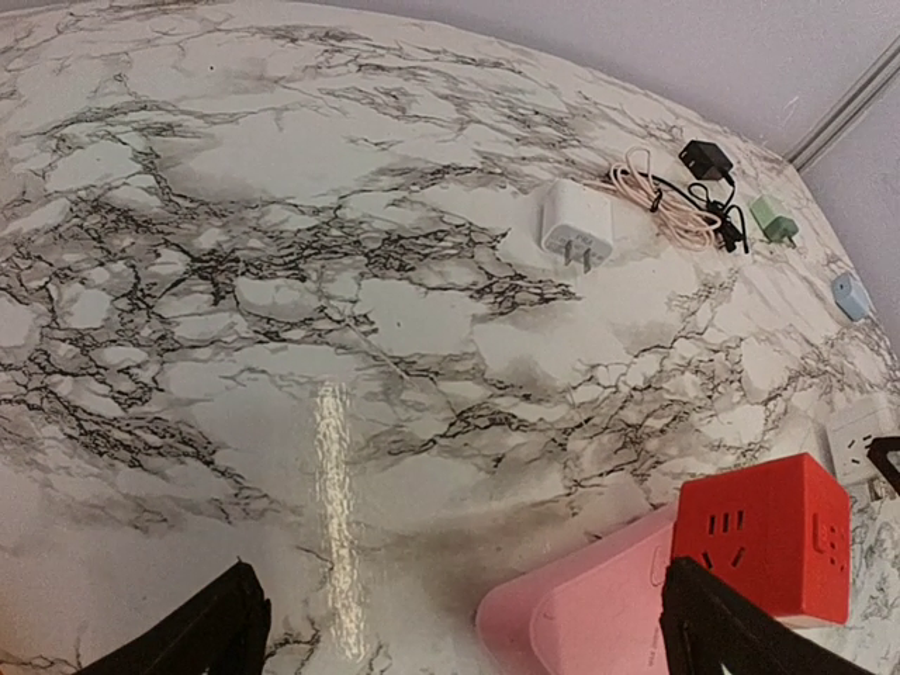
(1) With respect to the gripper, is the black adapter at [705, 158] located on the left or on the right?
Solution: Right, as far as I can tell.
(2) Along the approach vector, what's the offset from the TCP to the black adapter at [705, 158] (centimetres)?
Solution: Approx. 37.1 cm.
(3) The white charger at [577, 232] sideways from the fingers: how far (centimetres)?
Solution: Roughly 6.6 cm right.
(4) Figure out whether the red cube socket at [767, 526] lies left or right of the hand.
Solution: Hmm, right.
(5) How far in front of the tool tip does the red cube socket at [767, 526] sit along the tool axis, ignoring sideways offset (centimetres)?
Solution: Around 3.4 cm forward.
(6) What is the forward (approach-axis) distance from the jaw tips to the white charger at [577, 232] (centimetres)?
Solution: The white charger at [577, 232] is 20.1 cm ahead.
